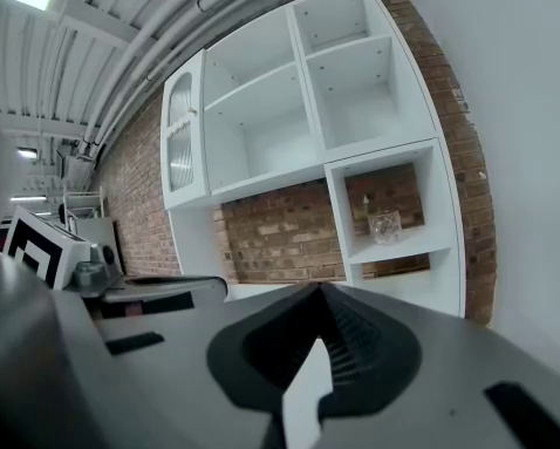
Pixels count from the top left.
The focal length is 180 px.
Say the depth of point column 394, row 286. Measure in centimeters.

57.5 cm

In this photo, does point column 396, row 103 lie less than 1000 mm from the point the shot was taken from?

Yes

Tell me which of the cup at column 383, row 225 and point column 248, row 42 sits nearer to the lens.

The cup at column 383, row 225

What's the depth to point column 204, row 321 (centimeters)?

6.8 cm

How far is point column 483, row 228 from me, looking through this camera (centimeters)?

42.7 cm

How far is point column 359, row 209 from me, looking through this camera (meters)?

0.670 m

